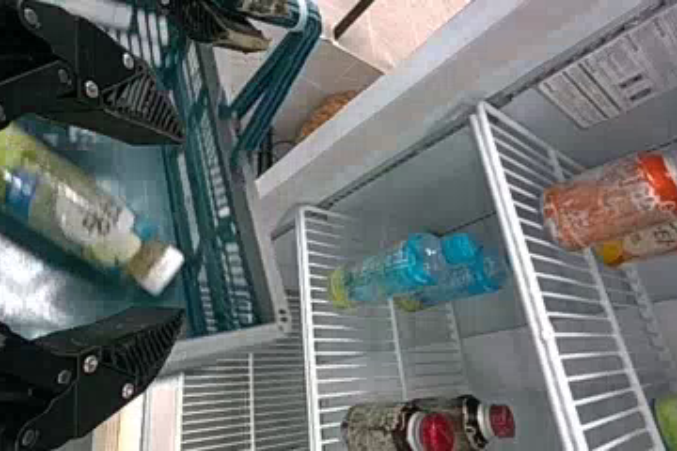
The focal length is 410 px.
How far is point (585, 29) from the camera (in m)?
0.344
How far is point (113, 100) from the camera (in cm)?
13.4
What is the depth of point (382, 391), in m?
0.579
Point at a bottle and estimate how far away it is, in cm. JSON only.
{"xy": [630, 194], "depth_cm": 33.6}
